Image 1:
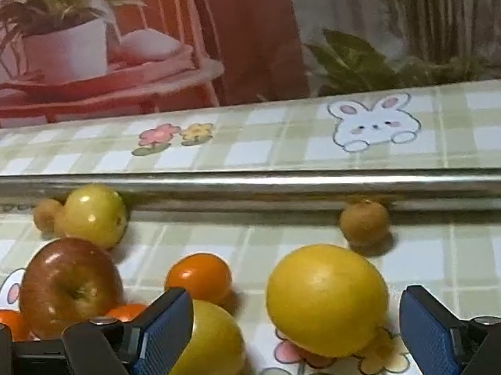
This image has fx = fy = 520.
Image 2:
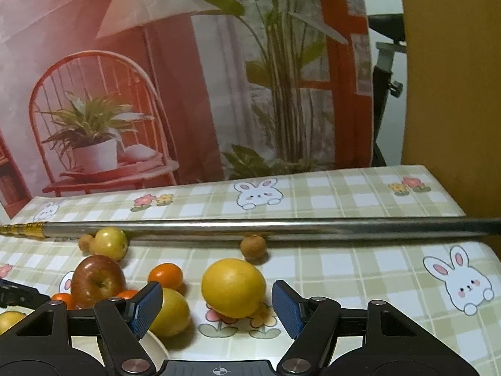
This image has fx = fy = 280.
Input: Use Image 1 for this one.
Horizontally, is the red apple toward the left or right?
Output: Left
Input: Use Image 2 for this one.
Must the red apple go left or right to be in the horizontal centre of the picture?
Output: Right
